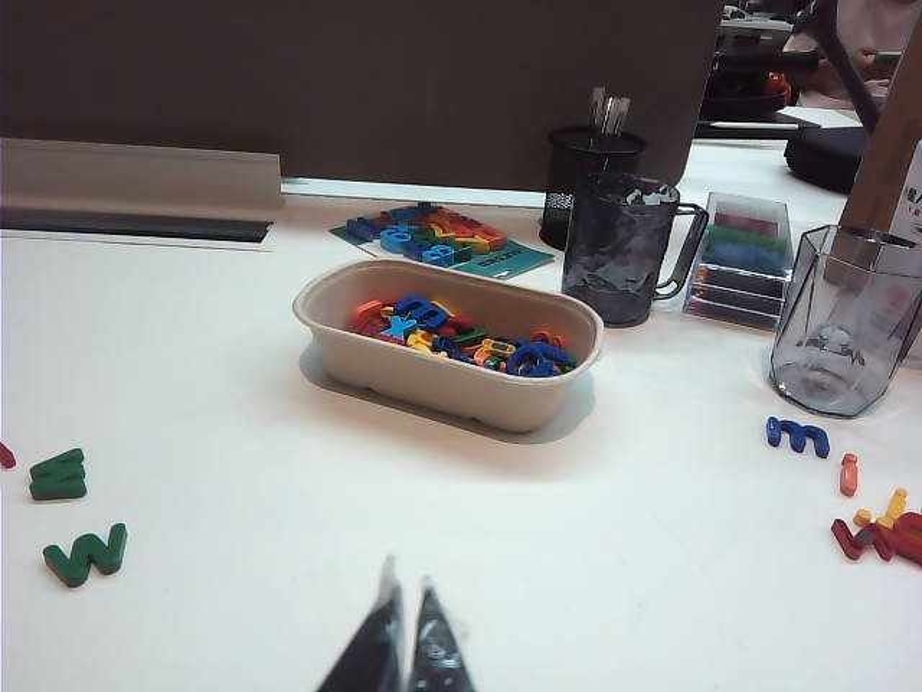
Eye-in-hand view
**Distance of the cup at (625, 212) from the gripper fingertips?**
roughly 40.0 centimetres

